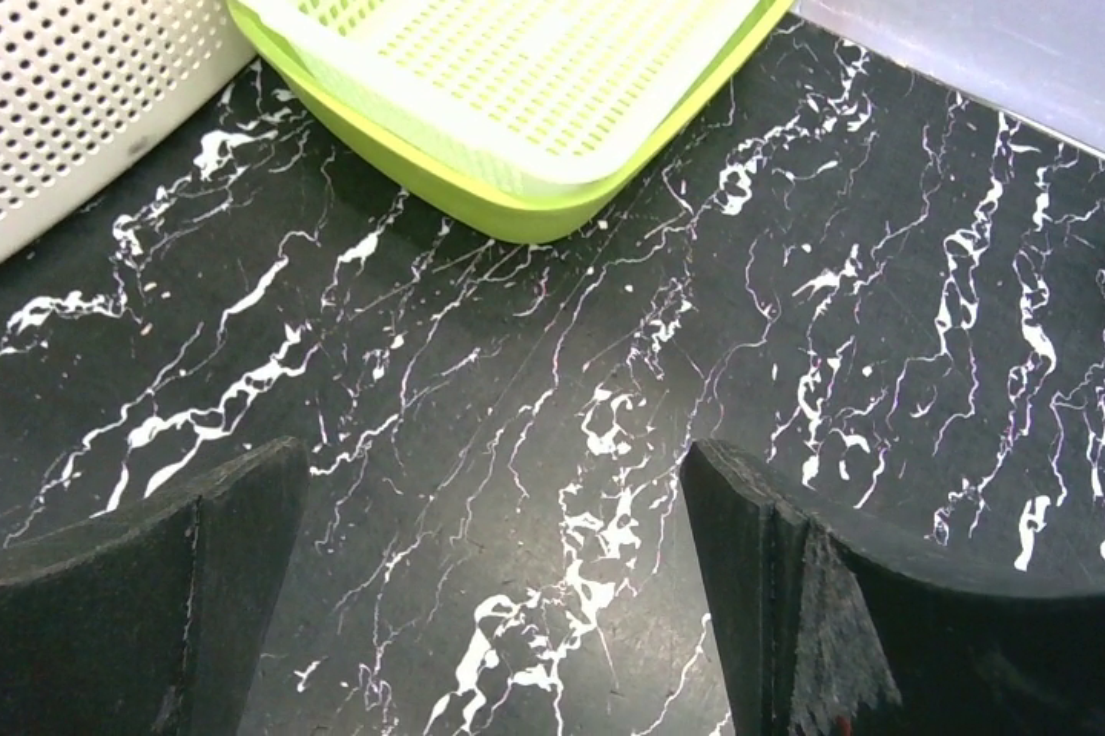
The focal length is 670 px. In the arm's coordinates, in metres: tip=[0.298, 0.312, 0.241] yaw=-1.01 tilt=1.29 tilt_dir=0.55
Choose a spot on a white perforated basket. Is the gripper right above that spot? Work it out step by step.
White perforated basket: pixel (36, 88)
Spot straight below the gripper: (497, 574)
Offset right in the picture: about -0.239 m
Offset up in the picture: about 0.230 m
Picture right, in the arm's axes = (cos(yaw), sin(yaw)) = (cos(-1.01), sin(-1.01)) = (0.532, -0.847)
Picture up, in the arm's axes = (-sin(yaw), cos(yaw)) = (0.847, 0.532)
Move = offset right * picture right + offset up * picture up = -0.239 * (0.532, -0.847) + 0.230 * (0.847, 0.532) = (0.068, 0.325) m
New position = tip + move = (0.298, 0.312) + (0.068, 0.325) = (0.366, 0.637) m
Length of the move = sqrt(0.068^2 + 0.325^2) = 0.332 m
Lined up (within 0.02 m)? 0.332 >= 0.02, so no
